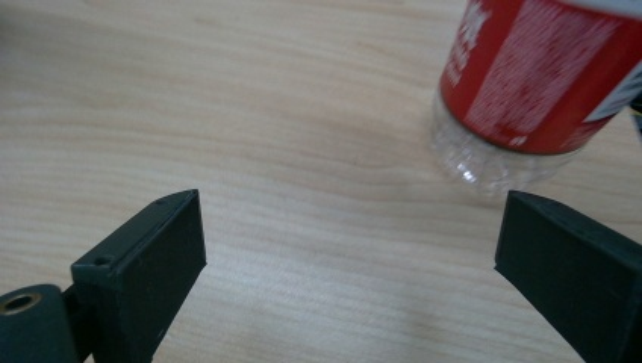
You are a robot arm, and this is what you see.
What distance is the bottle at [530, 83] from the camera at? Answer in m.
It's about 0.106 m away.
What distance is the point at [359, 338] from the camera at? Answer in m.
It's about 0.129 m away.
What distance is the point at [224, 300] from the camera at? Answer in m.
It's about 0.136 m away.
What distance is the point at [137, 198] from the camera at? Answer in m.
It's about 0.160 m away.
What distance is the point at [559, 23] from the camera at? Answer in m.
It's about 0.090 m away.
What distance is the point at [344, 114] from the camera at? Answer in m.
It's about 0.189 m away.
